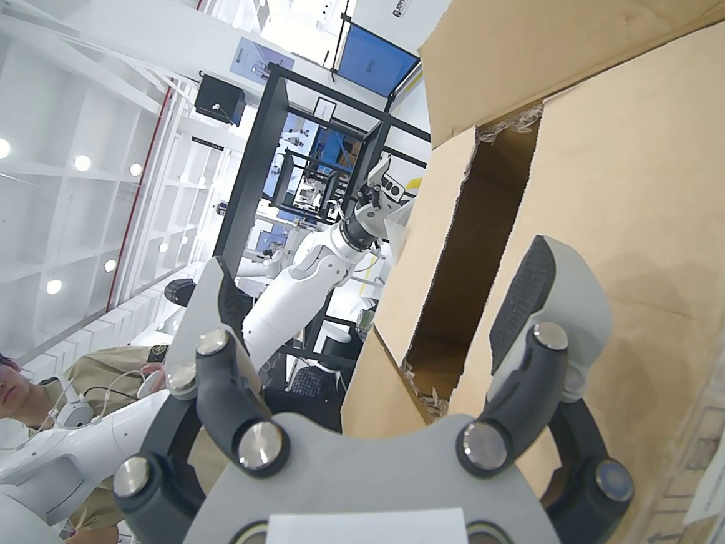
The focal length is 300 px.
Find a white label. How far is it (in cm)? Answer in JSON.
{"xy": [365, 534], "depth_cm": 5.0}
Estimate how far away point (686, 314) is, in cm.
9.8
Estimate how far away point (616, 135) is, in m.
0.142
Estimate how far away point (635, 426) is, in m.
0.104
